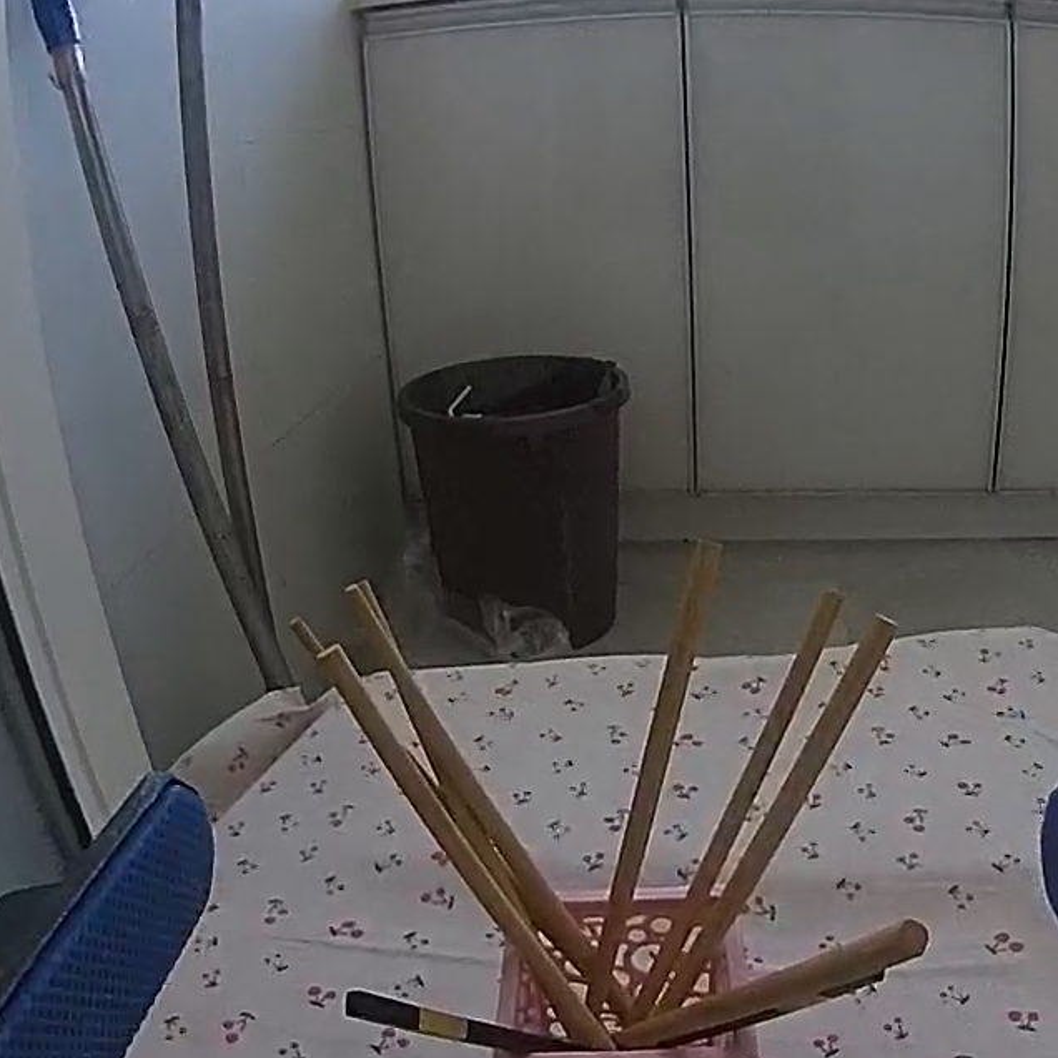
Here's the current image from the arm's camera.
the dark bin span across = 0.21 meters
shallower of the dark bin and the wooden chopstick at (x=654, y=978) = the wooden chopstick
